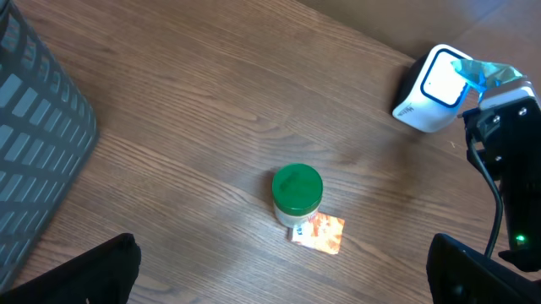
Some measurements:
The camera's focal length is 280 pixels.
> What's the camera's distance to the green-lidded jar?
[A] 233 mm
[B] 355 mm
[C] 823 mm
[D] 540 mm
B
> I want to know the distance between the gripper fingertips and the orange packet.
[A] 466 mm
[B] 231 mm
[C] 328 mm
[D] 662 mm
C
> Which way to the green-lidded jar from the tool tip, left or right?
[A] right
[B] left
A
